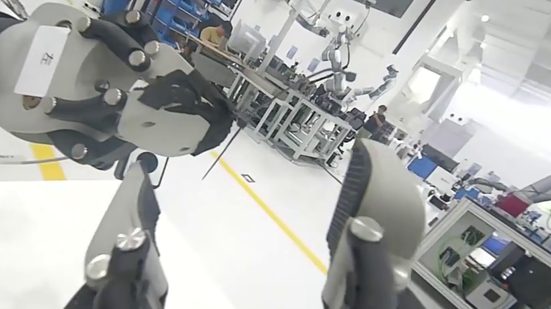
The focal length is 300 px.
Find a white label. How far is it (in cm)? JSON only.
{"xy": [50, 38], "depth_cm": 14.8}
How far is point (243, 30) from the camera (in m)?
4.109
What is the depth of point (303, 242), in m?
2.327
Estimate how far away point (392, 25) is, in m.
5.650
